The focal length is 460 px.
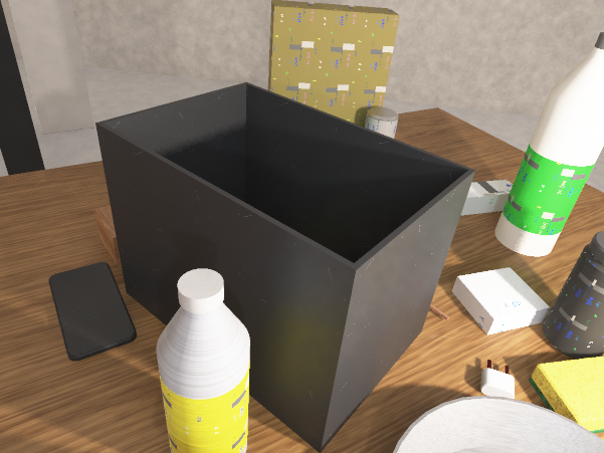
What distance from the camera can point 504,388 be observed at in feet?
1.56

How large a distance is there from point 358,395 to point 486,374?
0.15 meters

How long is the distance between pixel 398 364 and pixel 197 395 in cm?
26.3

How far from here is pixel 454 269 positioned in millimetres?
657

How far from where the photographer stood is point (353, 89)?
77.2 cm

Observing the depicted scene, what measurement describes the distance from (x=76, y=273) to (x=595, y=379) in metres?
0.60

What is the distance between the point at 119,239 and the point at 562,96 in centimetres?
56.9

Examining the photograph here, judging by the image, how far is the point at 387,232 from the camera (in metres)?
0.52

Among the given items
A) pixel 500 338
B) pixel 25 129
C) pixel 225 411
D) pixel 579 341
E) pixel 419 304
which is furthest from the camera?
pixel 25 129

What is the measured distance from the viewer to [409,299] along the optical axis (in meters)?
0.44

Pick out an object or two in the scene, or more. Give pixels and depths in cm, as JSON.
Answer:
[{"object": "box", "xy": [499, 300], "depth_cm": 56.9}, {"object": "sponge", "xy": [587, 391], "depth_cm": 46.8}, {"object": "bottle", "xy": [563, 150], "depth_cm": 60.4}]

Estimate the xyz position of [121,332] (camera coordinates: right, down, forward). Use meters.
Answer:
(-0.196, 0.116, 0.508)

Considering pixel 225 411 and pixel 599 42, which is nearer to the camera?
pixel 225 411

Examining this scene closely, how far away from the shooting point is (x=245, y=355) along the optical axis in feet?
1.10

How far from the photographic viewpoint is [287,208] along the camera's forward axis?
61.3 cm

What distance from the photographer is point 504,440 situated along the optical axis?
436 mm

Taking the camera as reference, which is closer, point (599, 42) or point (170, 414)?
point (170, 414)

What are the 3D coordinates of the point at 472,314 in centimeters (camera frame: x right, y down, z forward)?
(21.5, 11.1, 58.1)
